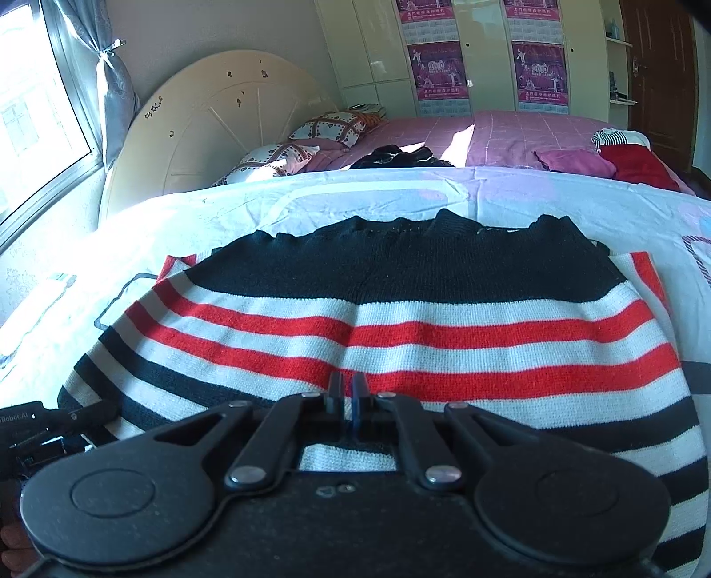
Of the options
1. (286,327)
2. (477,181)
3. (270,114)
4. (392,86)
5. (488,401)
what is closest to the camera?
(488,401)

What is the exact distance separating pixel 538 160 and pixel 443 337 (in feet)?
3.439

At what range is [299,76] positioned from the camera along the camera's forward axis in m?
1.692

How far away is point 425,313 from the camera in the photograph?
203 millimetres

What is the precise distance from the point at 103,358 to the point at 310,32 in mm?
2493

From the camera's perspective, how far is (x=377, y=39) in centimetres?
182.6

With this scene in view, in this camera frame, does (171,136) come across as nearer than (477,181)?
No

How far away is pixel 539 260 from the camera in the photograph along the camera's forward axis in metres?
0.213

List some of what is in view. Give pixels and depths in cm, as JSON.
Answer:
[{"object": "pale blue bedsheet", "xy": [311, 200], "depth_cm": 41.5}, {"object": "knit sweater", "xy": [400, 311], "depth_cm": 20.9}, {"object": "round headboard", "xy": [213, 125], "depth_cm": 123.2}, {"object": "pink bed", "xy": [511, 134], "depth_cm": 116.1}]

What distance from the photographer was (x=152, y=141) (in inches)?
38.68

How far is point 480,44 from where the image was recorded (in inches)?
63.36

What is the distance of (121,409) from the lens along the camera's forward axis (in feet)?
0.632

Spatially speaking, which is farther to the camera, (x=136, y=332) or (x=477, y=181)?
(x=477, y=181)

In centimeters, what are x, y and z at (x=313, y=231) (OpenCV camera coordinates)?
(-3.4, -7.1, 32.2)

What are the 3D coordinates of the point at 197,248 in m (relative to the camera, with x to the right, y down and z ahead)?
(-0.202, -0.074, 0.409)

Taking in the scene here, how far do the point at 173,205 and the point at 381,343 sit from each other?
1.971 ft

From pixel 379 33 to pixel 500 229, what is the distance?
7.901 ft

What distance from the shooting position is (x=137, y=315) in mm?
257
